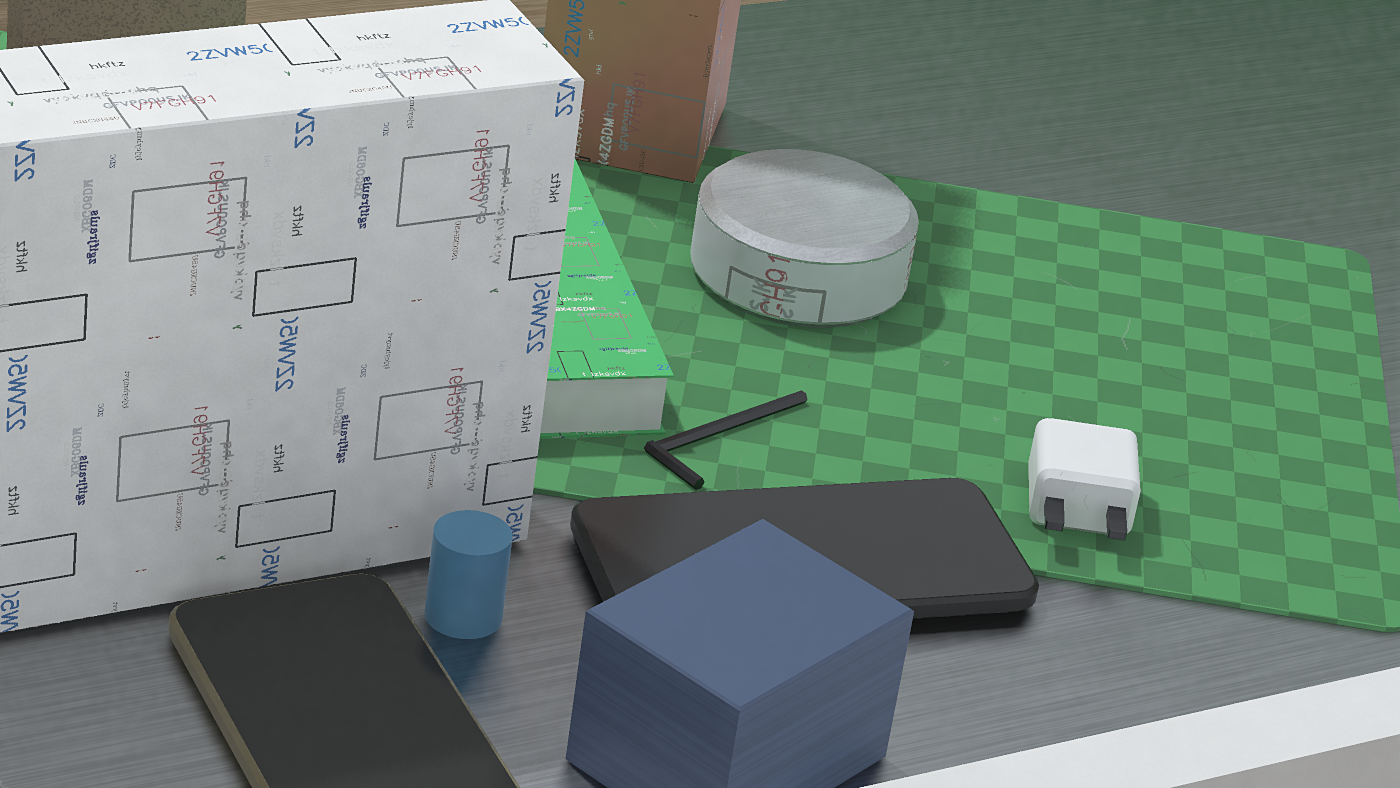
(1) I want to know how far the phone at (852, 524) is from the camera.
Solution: 123.8 centimeters.
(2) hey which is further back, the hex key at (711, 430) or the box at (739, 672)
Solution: The hex key.
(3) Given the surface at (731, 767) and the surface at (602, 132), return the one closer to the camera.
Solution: The surface at (731, 767).
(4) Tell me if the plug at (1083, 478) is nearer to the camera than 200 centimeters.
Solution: Yes.
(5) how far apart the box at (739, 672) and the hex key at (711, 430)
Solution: 22.4 centimeters.
